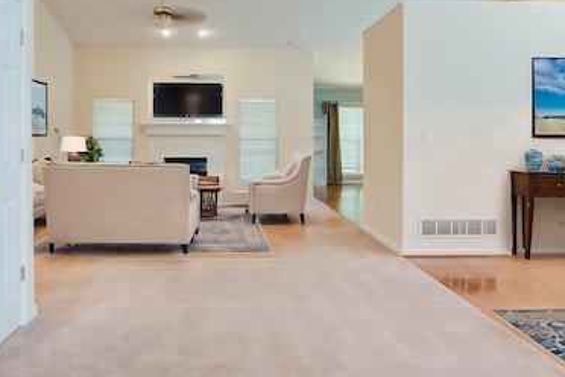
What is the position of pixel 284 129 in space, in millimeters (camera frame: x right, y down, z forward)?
(29, -1089, 9266)

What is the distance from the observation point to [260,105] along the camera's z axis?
9214 millimetres

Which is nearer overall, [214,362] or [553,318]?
[214,362]

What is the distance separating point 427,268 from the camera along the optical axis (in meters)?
4.79

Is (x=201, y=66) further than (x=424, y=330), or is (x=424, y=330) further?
(x=201, y=66)

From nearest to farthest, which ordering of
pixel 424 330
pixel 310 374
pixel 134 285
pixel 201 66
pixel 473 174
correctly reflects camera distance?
pixel 310 374 < pixel 424 330 < pixel 134 285 < pixel 473 174 < pixel 201 66

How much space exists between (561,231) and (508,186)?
762mm

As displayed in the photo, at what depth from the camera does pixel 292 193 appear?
7.07 metres

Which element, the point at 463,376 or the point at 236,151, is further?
the point at 236,151

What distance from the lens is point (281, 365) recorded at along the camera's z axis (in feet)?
8.84

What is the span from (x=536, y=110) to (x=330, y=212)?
12.6 feet

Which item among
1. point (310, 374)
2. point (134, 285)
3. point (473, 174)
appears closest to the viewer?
point (310, 374)

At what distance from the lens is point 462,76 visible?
5137 millimetres

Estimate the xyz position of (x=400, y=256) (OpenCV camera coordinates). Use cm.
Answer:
(116, 66, 522)

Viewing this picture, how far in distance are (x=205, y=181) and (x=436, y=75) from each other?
386 centimetres

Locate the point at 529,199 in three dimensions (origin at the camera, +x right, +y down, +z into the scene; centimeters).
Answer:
(234, 9, 502)

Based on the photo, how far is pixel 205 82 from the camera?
29.4 feet

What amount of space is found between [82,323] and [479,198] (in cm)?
392

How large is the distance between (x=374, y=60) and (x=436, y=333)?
12.1 ft

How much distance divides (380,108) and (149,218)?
9.32 feet

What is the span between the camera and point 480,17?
16.8 ft

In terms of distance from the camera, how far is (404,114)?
511 centimetres

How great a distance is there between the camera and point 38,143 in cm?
746
